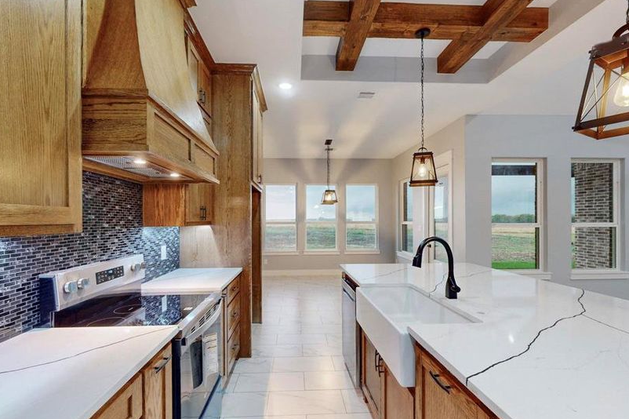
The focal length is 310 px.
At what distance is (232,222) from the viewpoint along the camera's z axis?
2.98 metres

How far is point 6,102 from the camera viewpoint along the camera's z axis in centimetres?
88

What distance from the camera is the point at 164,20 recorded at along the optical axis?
1700 mm

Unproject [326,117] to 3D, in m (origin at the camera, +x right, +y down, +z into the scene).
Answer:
(0.17, -1.26, 4.34)

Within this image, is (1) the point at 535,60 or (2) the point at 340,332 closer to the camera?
(1) the point at 535,60

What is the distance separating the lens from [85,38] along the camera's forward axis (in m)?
1.23

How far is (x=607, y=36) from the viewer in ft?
7.50

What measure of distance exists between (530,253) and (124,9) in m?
5.09

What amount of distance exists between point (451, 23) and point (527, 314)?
212 centimetres

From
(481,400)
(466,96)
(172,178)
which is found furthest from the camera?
(466,96)

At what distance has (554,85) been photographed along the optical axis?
3.60m

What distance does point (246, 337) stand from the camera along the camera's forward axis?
305 cm

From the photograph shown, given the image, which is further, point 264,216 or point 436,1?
point 264,216

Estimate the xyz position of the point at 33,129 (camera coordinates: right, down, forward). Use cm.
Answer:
(-83, -24, 96)

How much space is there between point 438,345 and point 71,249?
181 cm

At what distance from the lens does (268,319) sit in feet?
14.1

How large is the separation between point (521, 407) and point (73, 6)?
1.86 metres

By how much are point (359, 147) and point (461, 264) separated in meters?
3.86

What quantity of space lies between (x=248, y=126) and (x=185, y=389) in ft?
7.32

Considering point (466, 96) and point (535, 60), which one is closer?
point (535, 60)

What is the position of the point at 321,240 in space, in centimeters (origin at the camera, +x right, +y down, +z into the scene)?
(17, 76, 758)

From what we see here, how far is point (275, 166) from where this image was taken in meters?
7.48

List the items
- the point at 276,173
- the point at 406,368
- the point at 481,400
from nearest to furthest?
the point at 481,400 < the point at 406,368 < the point at 276,173
